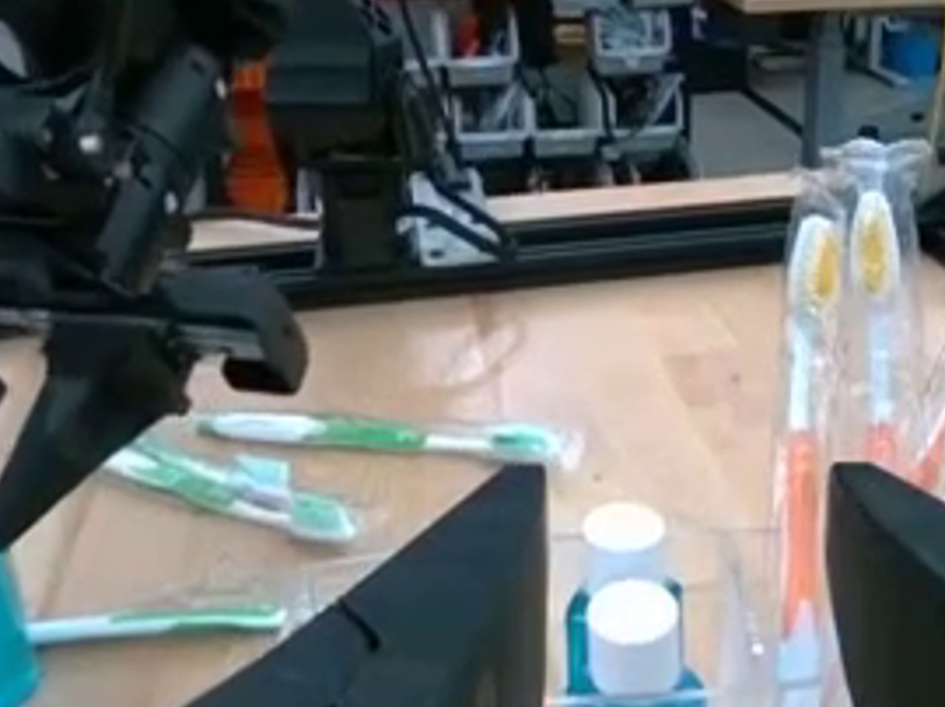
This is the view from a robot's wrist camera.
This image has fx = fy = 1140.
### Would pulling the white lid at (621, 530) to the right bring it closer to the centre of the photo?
no

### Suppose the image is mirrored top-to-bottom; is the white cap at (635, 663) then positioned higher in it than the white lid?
yes

